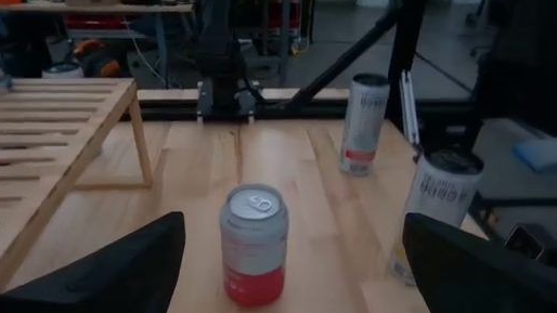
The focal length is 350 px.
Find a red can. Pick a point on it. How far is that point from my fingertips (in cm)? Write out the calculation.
Where the fingertips would meet: at (301, 233), depth ≈ 11.0 cm
Red can: at (253, 243), depth ≈ 31.1 cm
Forward = object depth − fingertip depth = 31.1 − 11.0 = 20.1 cm
Right of the fingertips ≈ -2.4 cm
Down from the fingertips ≈ 4.4 cm
Distance = √(forward² + right² + down²) = √(20.1² + (-2.4)² + 4.4²) = 20.7 cm
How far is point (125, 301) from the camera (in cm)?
7.0
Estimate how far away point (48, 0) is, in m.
2.808
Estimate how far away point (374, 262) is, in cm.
43.0
